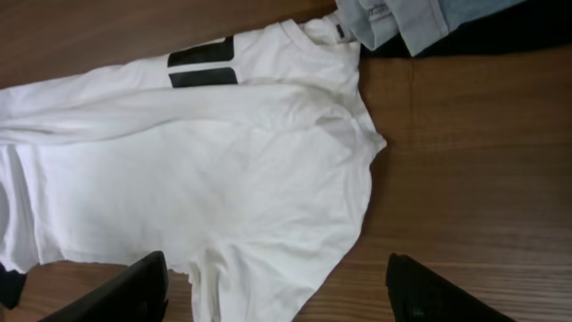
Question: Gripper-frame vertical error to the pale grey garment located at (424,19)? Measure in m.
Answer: The gripper's vertical error to the pale grey garment located at (424,19), expressed in its own frame, is 0.078 m up.

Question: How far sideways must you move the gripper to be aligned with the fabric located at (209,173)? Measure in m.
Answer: 0.097 m to the left to line up with the fabric located at (209,173).

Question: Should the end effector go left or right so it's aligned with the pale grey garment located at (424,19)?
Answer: Right, I think.

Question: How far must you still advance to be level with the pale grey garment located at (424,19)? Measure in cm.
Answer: Roughly 19.0 cm ahead of the tips.

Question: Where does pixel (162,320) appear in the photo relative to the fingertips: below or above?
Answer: Pixel (162,320) appears below the fingertips in the photo.

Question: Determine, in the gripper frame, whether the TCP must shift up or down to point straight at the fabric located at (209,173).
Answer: For pointing at the fabric located at (209,173), the required vertical shift in the tool frame is down.

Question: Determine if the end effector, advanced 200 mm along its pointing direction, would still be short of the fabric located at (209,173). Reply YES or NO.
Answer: YES

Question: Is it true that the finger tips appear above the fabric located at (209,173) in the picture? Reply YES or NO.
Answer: NO.

